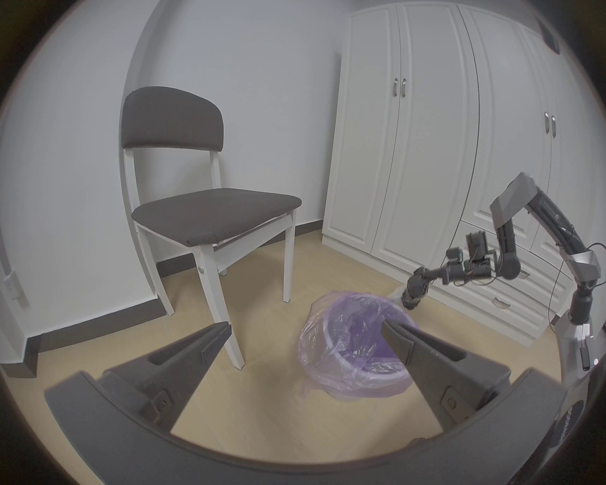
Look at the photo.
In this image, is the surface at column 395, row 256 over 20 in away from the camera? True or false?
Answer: true
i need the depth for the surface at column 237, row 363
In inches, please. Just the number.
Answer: 14.8
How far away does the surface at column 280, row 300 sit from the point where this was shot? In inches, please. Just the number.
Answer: 27.0
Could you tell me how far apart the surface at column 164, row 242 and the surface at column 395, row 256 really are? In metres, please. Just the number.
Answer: 1.220
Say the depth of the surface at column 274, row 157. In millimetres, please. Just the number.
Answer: 918
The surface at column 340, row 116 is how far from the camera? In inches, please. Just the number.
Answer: 33.0
